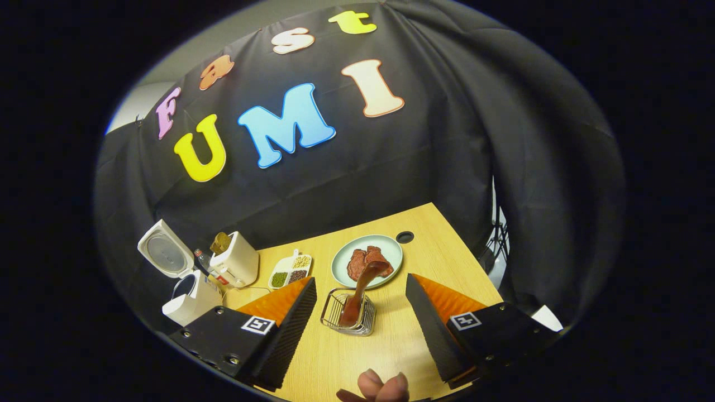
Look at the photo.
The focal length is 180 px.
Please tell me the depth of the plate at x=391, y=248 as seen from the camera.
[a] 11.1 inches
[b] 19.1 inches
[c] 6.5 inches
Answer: [b]
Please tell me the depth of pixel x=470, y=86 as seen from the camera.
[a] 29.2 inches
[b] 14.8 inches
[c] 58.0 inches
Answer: [b]
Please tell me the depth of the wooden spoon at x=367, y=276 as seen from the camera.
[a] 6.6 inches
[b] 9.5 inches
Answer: [b]
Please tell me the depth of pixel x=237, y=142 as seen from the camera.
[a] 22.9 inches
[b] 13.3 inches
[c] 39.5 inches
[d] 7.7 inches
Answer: [a]
